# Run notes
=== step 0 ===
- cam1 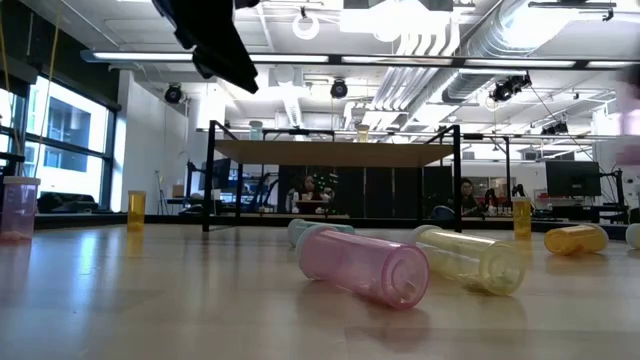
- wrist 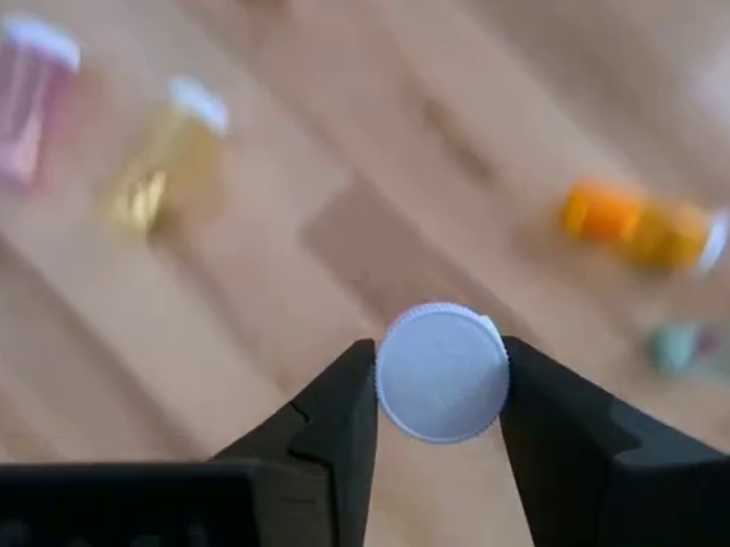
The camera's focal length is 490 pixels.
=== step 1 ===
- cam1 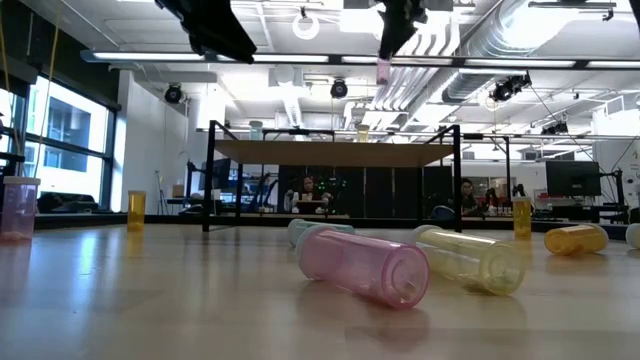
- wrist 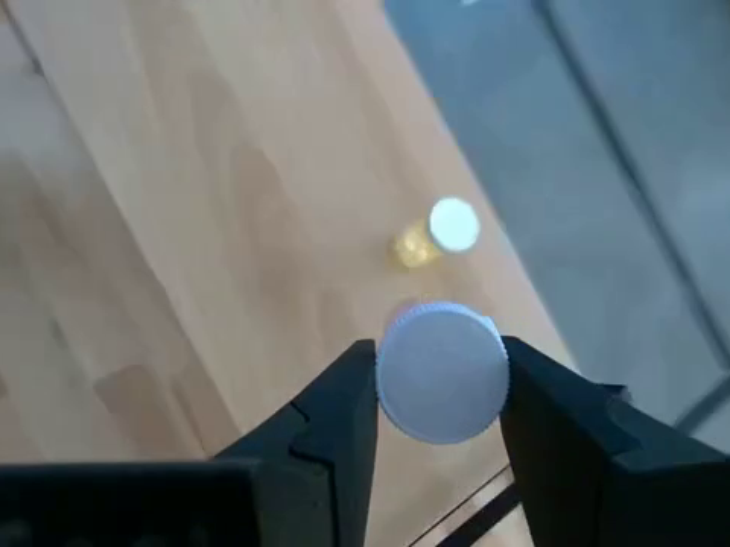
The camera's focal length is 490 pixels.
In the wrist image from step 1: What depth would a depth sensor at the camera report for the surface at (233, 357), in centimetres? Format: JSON {"result_cm": 25.4}
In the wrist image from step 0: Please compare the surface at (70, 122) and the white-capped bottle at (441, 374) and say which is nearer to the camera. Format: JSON {"result": "white-capped bottle at (441, 374)"}
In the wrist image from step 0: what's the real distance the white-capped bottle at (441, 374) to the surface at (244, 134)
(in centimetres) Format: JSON {"result_cm": 16.7}
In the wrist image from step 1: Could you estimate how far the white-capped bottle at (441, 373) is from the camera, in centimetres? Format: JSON {"result_cm": 9.2}
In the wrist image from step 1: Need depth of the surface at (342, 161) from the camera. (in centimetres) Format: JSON {"result_cm": 29.6}
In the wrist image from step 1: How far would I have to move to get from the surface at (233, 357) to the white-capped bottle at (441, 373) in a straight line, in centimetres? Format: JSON {"result_cm": 18.2}
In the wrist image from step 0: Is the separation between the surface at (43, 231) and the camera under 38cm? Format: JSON {"result": true}
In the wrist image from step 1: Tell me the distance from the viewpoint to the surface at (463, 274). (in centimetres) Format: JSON {"result_cm": 30.6}
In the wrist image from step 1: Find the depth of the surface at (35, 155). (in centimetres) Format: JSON {"result_cm": 38.0}
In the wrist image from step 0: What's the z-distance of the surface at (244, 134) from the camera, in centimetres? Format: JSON {"result_cm": 22.2}
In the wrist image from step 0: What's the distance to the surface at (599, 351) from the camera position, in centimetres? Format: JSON {"result_cm": 21.6}
